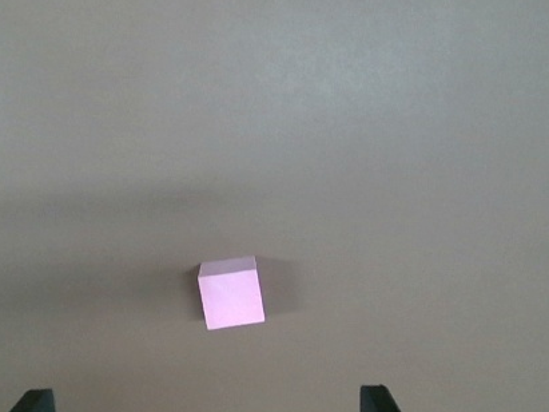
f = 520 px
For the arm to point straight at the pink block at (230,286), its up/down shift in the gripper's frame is 7 cm down.
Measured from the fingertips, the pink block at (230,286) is 39 cm away.
